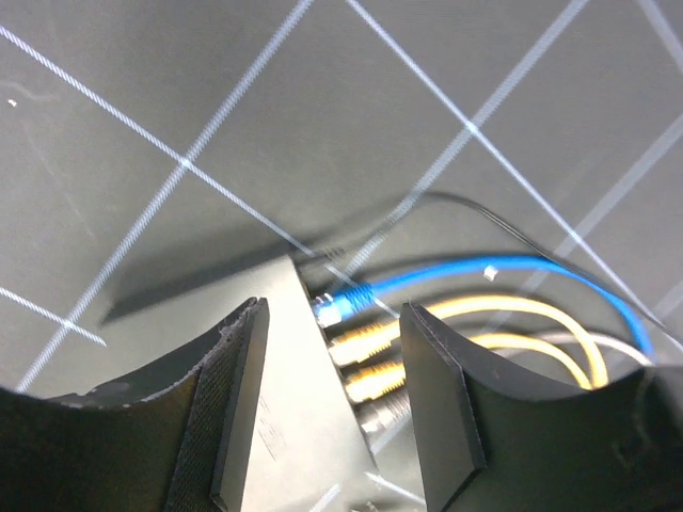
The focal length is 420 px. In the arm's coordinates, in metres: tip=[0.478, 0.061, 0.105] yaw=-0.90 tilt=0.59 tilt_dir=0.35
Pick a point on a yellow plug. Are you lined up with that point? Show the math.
Yellow plug: pixel (356, 346)
Spot straight below the gripper: (301, 242)
Offset right in the picture ≈ 0.029 m
Offset up in the picture ≈ -0.059 m
Picture right, in the arm's axes = (cos(yaw), sin(yaw)) = (cos(-0.90), sin(-0.90)) = (0.622, -0.783)
Picture up, in the arm's axes = (-sin(yaw), cos(yaw)) = (0.783, 0.622)
Move = offset right × picture right + offset up × picture up = 0.029 × (0.622, -0.783) + (-0.059) × (0.783, 0.622) = (-0.028, -0.059) m
Target = tip + move = (0.478, 0.061) + (-0.028, -0.059) = (0.450, 0.002) m
Distance to move = √((-0.028)² + (-0.059)²) = 0.065 m
Lined up (within 0.02 m)? 0.065 ≥ 0.02, so no
